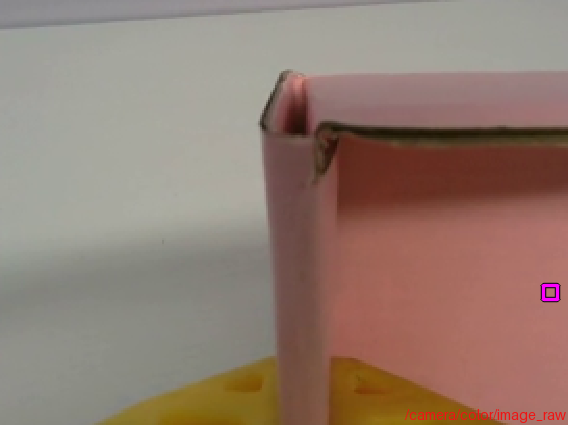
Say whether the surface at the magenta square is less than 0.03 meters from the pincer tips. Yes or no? no
